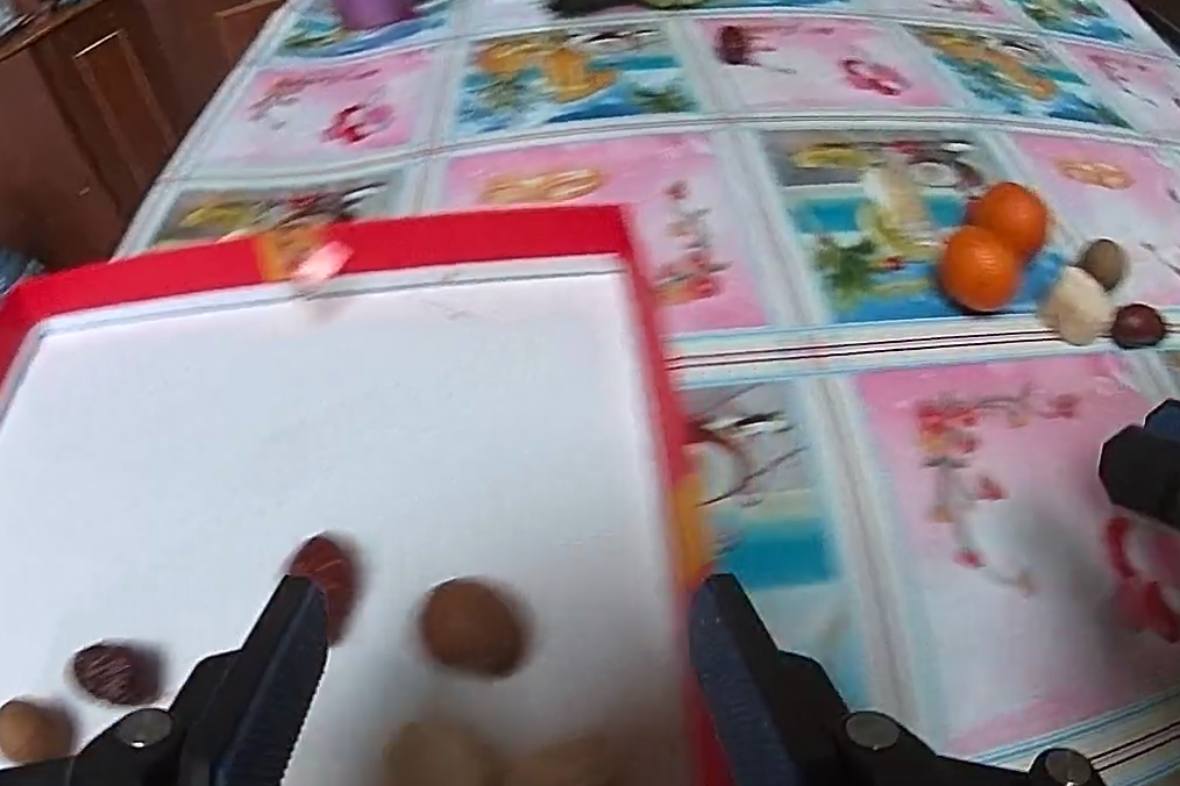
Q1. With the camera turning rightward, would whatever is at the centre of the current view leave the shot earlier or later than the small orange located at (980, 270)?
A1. Earlier.

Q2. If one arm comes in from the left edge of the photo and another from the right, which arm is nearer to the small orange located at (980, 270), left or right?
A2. Right.

